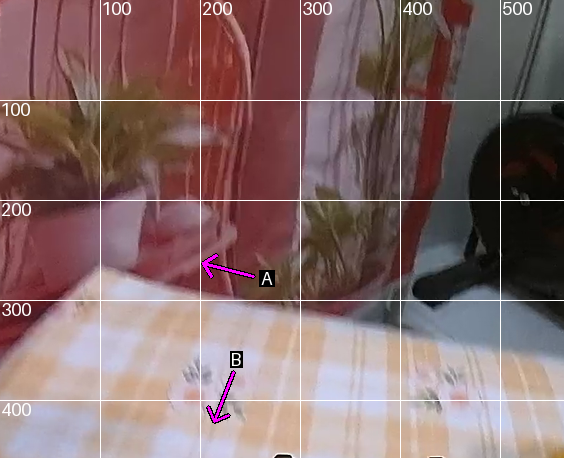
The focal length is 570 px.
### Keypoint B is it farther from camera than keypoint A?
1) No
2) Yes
1) No

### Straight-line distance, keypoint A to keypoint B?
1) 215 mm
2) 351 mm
2) 351 mm

